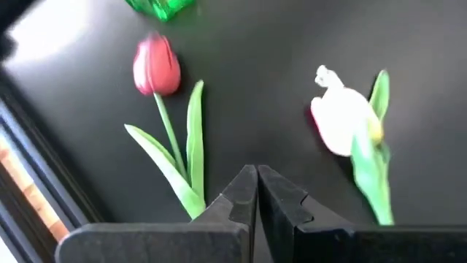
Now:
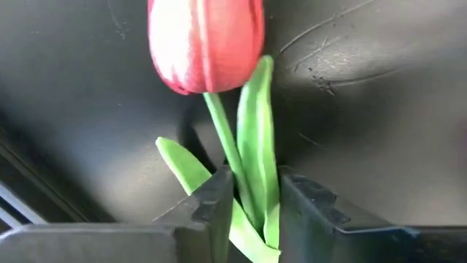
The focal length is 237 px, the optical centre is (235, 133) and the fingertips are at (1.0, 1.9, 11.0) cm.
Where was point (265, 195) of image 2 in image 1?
[192, 160]
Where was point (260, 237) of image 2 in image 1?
[188, 183]
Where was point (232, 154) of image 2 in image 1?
[169, 130]
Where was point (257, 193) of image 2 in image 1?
[189, 159]
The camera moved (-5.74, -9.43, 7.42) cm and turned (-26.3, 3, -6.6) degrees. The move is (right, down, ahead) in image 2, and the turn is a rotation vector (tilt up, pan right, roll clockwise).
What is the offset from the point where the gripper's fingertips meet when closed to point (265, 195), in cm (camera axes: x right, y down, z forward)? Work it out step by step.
Same point in image 1: (192, 160)
Lens distortion: small
Corrected for the turn = (192, 160) rotated by (26.3, -3, 6.6) degrees = (179, 41)
Parallax in y = 41 - 195 = -154 px
Pixels from centre = 41 - 133 = -92 px
Depth = (focal length * move down - pixels from centre * move ahead) / parallax = (237 * (-9.43) - (-92) * 7.42) / (-154) = (-2234.91 - (-682.64)) / (-154) = -1552.27 / (-154) = 10.1 cm
Right of the camera = (x - centre x) * depth / focal length = (265 - 235) * 10.1 / 237 = 1.3 cm
Down from the camera = (y - centre y) * depth / focal length = (195 - 133) * 10.1 / 237 = 2.6 cm
From the fingertips = (right, down, depth) - fingertips = (1.3, 2.6, 10.1) - (1.0, 1.9, 11.0) = (0.3, 0.7, -0.9) cm
Would closing now pinch that exact spot? yes
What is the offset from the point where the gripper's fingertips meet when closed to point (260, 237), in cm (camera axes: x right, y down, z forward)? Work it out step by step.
Same point in image 1: (188, 183)
Lens distortion: small
Corrected for the turn = (188, 183) rotated by (26.3, -3, 6.6) degrees = (175, 66)
Parallax in y = 66 - 237 = -171 px
Pixels from centre = 66 - 133 = -67 px
Depth = (focal length * move down - pixels from centre * move ahead) / parallax = (237 * (-9.43) - (-67) * 7.42) / (-171) = (-2234.91 - (-497.14)) / (-171) = -1737.77 / (-171) = 10.2 cm
Right of the camera = (x - centre x) * depth / focal length = (260 - 235) * 10.2 / 237 = 1.1 cm
Down from the camera = (y - centre y) * depth / focal length = (237 - 133) * 10.2 / 237 = 4.5 cm
From the fingertips = (right, down, depth) - fingertips = (1.1, 4.5, 10.2) - (1.0, 1.9, 11.0) = (0.1, 2.6, -0.8) cm
Would closing now pinch that exact spot? no
